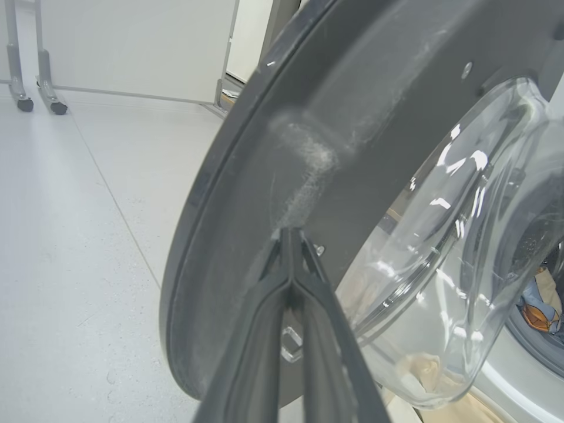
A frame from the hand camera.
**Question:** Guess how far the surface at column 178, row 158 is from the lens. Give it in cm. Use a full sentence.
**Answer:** Seen from the camera, the surface at column 178, row 158 lies at a depth of 125.8 cm.

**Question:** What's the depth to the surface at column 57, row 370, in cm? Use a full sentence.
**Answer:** The distance between the lens and the surface at column 57, row 370 is 49.6 cm.

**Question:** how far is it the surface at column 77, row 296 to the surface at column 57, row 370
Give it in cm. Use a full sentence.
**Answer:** The distance separating the surface at column 77, row 296 and the surface at column 57, row 370 is roughly 15.9 cm.

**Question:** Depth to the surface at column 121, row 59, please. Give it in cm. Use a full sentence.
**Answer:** Looking through the camera, the surface at column 121, row 59 is about 142.0 cm away.

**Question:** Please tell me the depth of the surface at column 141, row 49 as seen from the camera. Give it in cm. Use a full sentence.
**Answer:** The distance between the lens and the surface at column 141, row 49 is 142.7 cm.

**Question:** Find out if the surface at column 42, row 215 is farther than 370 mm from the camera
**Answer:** Yes

